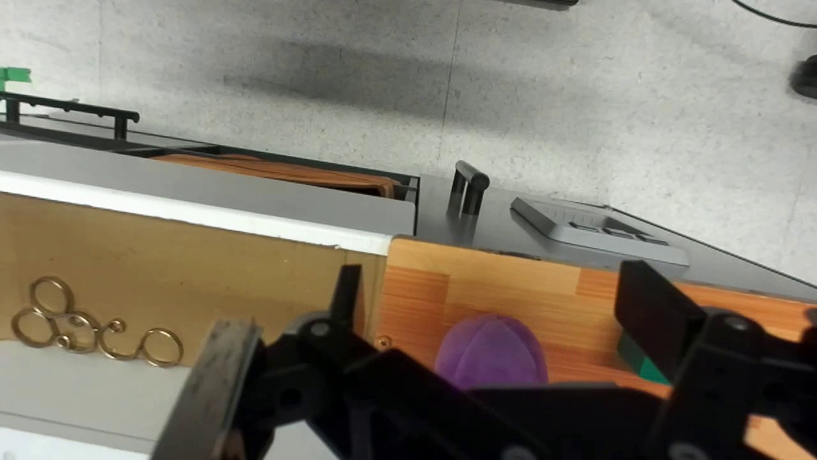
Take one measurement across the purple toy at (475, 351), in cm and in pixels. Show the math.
Real span: about 5.8 cm
Endpoints: (437, 354), (541, 348)
Apparent span = sqrt((541 - 437)^2 + (354 - 348)^2) = 104 px
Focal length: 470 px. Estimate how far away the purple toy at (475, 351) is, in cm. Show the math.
Depth = focal length * real span / apparent span = 470 * 5.8 / 104 = 26.2 cm
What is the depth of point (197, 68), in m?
0.847
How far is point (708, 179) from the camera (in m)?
0.852
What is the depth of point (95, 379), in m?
0.371
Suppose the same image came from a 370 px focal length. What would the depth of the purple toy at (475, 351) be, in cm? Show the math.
Depth = focal length * real span / apparent span = 370 * 5.8 / 104 = 20.6 cm
